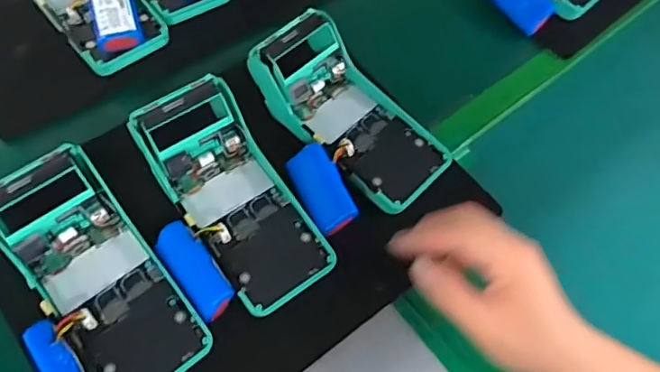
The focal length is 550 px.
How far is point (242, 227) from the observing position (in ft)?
1.325

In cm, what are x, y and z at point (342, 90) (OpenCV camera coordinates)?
(1.1, -8.3, 47.4)

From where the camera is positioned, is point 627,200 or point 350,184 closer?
point 350,184

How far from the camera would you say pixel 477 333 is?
0.333 meters

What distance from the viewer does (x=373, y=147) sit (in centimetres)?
44.6

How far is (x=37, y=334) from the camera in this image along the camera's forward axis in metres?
0.338

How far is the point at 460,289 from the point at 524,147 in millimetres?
808

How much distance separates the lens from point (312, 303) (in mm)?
404

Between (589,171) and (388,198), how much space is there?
2.493 ft

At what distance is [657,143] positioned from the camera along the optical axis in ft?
3.043

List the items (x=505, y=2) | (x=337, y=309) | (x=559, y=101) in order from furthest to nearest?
(x=559, y=101), (x=505, y=2), (x=337, y=309)

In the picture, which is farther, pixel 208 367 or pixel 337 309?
pixel 337 309

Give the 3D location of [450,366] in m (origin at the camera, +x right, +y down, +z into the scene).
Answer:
(0.088, 0.132, 0.401)

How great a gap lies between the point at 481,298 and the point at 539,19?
0.326m

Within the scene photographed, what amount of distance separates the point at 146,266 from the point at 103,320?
0.146 ft

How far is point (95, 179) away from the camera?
1.226ft

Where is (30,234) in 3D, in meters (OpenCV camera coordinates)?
(-0.196, 0.032, 0.357)

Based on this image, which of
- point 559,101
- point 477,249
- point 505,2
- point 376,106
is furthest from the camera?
point 559,101

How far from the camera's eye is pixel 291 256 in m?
0.394

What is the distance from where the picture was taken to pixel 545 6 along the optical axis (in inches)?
20.83

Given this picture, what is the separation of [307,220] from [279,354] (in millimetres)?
98

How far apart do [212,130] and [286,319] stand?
0.148 metres

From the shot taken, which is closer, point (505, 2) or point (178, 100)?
point (178, 100)
